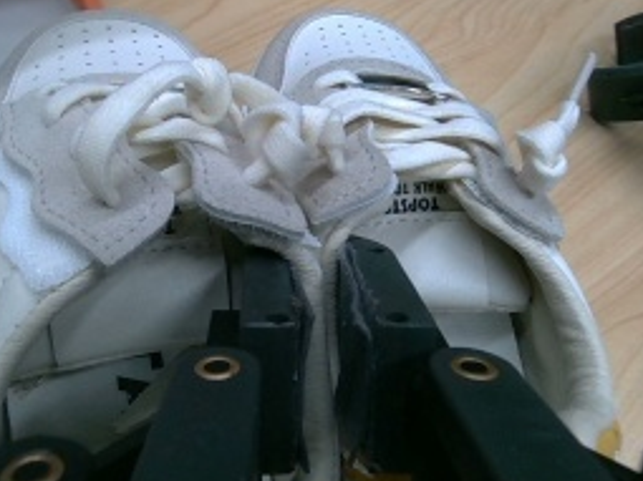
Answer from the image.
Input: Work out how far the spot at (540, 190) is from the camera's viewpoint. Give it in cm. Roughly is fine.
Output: I'd say 11 cm.
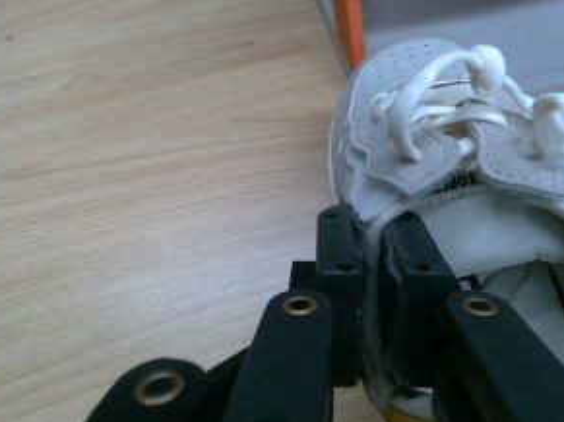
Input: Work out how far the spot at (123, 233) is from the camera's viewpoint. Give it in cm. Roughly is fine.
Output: I'd say 20 cm.
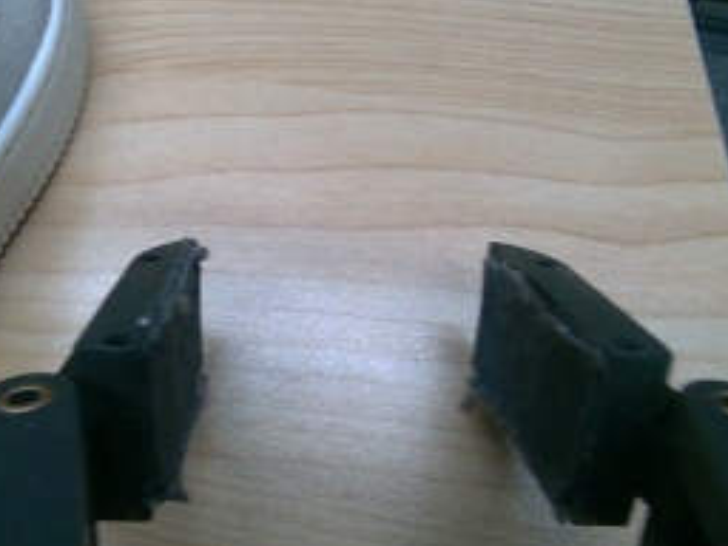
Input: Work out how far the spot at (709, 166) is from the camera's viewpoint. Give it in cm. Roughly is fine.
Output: I'd say 14 cm.
